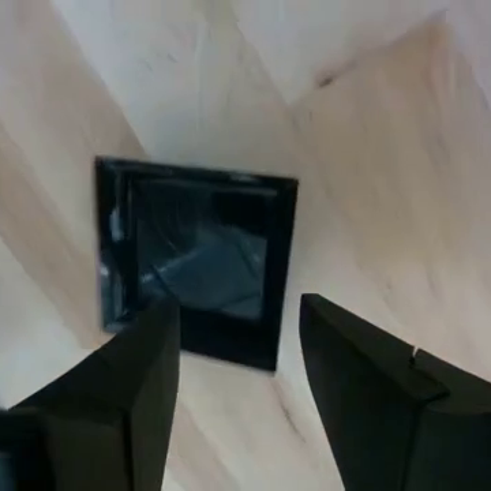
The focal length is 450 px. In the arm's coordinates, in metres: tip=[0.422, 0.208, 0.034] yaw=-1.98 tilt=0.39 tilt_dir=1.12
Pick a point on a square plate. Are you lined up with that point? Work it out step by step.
Square plate: at (198, 262)
Spot straight below the gripper: (282, 268)
Error right in the picture ≈ -0.027 m
Error up in the picture ≈ -0.002 m
Picture right, in the arm's axes = (cos(yaw), sin(yaw)) = (cos(-1.98), sin(-1.98)) = (-0.398, -0.917)
Picture up, in the arm's axes = (-sin(yaw), cos(yaw)) = (0.917, -0.398)
Move = error right × picture right + error up × picture up = -0.027 × (-0.398, -0.917) + (-0.002) × (0.917, -0.398) = (0.009, 0.026) m
Target = tip + move = (0.422, 0.208) + (0.009, 0.026) = (0.431, 0.234) m
Length of the move = √(0.009² + 0.026²) = 0.028 m
Lined up (within 0.02 m)? 0.028 ≥ 0.02, so no
